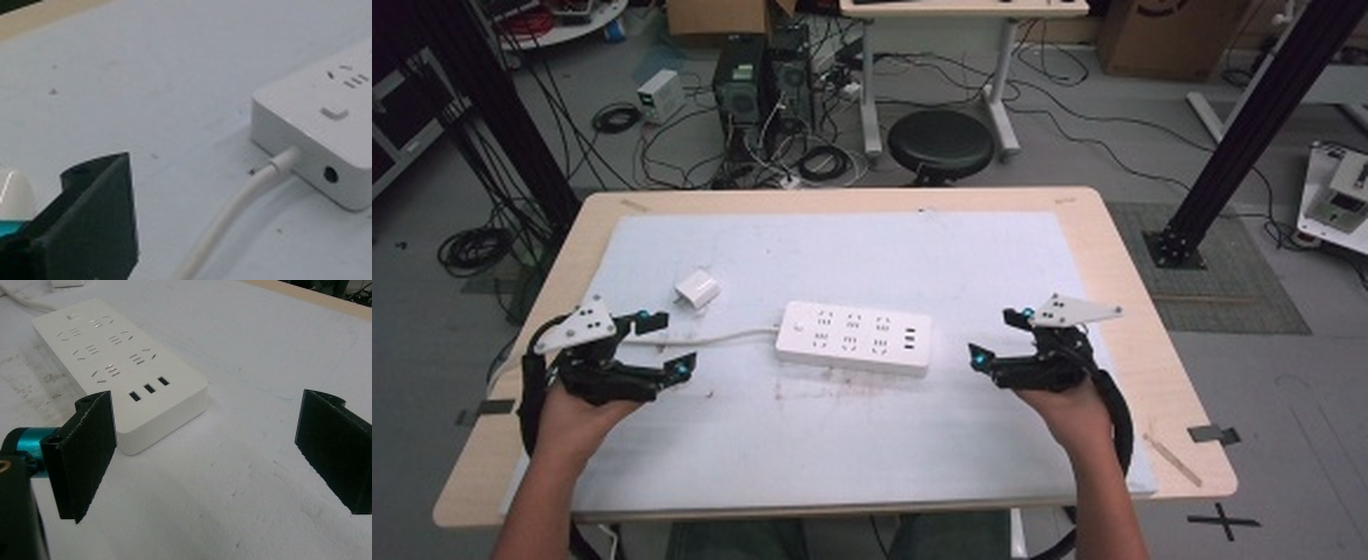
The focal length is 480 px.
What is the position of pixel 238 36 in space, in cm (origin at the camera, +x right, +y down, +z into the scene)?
(4.3, -8.3, 39.0)

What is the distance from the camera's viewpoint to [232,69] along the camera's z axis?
0.350 meters

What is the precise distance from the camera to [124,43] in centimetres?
39.1

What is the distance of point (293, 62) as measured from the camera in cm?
35.2

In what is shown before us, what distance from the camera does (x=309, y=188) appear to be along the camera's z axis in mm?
248

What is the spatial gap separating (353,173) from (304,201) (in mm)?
33

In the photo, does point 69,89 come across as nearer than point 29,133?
No

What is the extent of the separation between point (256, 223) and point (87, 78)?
0.178 metres

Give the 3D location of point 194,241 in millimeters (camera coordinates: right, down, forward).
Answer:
(5, 48, 228)

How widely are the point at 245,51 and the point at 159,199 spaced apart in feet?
0.540

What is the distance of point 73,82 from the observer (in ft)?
1.149

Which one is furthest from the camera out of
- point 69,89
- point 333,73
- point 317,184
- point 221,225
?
point 69,89

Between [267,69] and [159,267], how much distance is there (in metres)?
0.184

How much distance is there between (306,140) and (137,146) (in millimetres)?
102

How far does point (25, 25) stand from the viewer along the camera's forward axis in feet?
1.469

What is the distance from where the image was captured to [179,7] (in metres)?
0.438

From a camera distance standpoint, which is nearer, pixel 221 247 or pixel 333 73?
pixel 221 247

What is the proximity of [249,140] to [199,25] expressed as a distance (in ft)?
0.522

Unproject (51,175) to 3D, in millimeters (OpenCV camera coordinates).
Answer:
(-71, 20, 274)

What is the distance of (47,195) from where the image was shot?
0.262 m

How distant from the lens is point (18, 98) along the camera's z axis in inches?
13.37

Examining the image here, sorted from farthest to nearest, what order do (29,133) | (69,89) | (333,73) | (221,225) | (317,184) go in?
(69,89)
(29,133)
(333,73)
(317,184)
(221,225)
